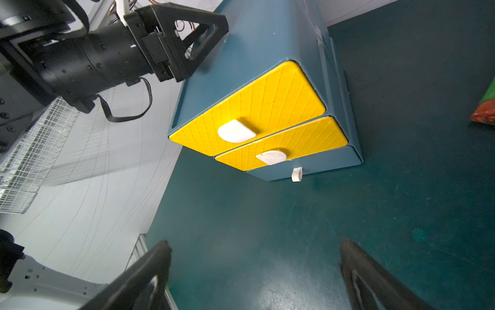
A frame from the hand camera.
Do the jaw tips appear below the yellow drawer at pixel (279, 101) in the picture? yes
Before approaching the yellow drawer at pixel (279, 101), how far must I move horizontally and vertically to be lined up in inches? right 1.0 inches, up 2.2 inches
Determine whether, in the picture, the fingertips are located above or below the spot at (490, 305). above
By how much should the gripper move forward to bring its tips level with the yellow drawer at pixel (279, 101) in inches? 3.9 inches
